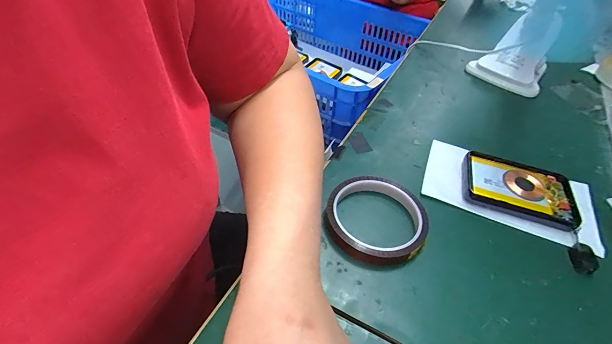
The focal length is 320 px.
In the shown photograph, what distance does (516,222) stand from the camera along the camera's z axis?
32.1 cm

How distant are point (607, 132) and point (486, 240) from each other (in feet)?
0.967

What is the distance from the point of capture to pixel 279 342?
0.531ft

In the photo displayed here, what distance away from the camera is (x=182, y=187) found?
19.9 cm

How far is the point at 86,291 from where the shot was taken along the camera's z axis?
16.1 centimetres

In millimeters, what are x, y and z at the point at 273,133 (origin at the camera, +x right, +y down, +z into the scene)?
(-28, -32, 270)

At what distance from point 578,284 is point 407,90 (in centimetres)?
31.7

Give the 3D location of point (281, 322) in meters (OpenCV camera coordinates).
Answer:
(-0.013, 0.079, 0.169)

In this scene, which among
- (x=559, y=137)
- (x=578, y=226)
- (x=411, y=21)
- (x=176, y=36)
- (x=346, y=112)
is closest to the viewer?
(x=176, y=36)

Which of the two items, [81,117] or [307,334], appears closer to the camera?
[81,117]

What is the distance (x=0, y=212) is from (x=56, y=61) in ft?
0.224

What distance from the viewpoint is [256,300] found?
0.181 meters

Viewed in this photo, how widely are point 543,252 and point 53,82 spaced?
15.06 inches

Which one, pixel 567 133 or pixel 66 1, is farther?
pixel 567 133

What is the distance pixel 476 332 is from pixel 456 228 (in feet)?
0.319

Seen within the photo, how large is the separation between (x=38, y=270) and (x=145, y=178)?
6.1 cm

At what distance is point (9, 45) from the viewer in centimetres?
12.5

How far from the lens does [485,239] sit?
12.04 inches

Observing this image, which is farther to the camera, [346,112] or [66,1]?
[346,112]

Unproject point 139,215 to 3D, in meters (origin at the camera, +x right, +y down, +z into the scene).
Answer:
(-0.092, 0.024, 0.177)

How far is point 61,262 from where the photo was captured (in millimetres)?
153

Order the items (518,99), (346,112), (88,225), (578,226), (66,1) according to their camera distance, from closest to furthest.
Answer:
(66,1) → (88,225) → (578,226) → (518,99) → (346,112)

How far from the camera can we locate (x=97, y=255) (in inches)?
6.43
